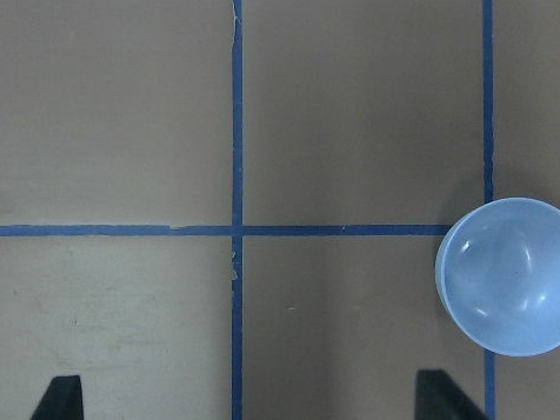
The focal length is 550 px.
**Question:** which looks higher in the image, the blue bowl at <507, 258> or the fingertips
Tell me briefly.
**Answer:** In the image, the blue bowl at <507, 258> appears higher than the fingertips.

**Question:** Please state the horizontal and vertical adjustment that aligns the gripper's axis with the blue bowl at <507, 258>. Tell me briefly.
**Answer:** Move 272 mm to the right and 48 mm down.

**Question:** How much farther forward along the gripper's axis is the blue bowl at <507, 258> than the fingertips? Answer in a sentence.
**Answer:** The blue bowl at <507, 258> lies ahead of the gripper tips, along the gripper axis, by 354 mm.

